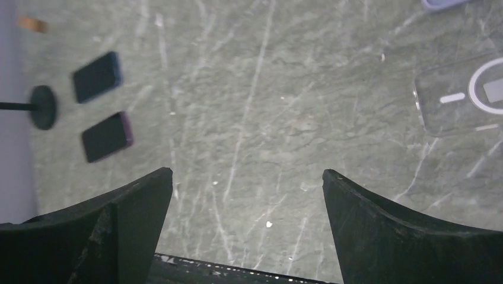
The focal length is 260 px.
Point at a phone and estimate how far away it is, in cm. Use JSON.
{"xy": [107, 138], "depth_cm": 52.2}
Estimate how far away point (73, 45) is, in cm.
56.2
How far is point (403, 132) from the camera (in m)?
0.290
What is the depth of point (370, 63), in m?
0.302
